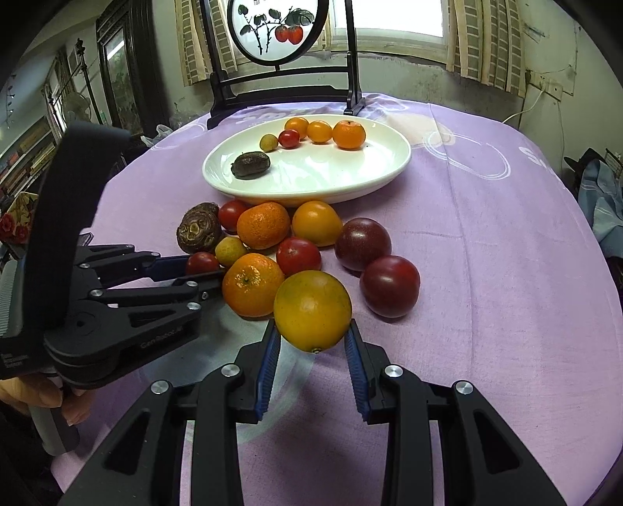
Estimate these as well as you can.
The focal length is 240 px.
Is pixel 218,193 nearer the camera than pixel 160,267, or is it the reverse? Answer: Pixel 160,267
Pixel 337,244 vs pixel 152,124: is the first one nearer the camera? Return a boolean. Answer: True
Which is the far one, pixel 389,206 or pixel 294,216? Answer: Pixel 389,206
